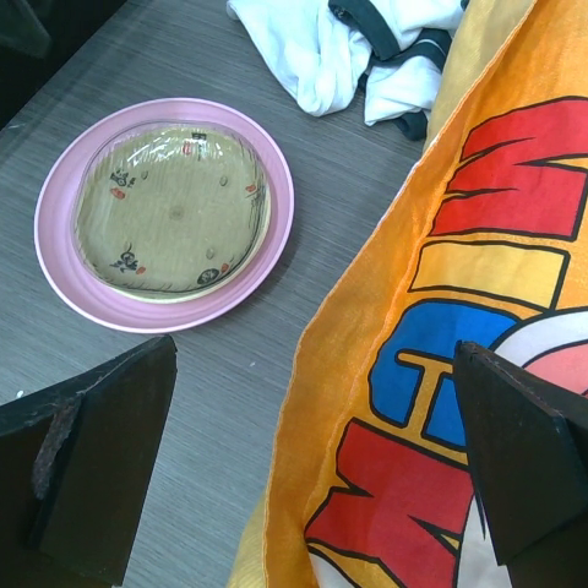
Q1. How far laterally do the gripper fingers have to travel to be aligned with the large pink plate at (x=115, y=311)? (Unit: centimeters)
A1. left: 14.5

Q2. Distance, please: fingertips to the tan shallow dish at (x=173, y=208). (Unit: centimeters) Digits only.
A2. 27.2

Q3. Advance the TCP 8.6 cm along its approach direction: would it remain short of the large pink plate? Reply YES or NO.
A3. YES

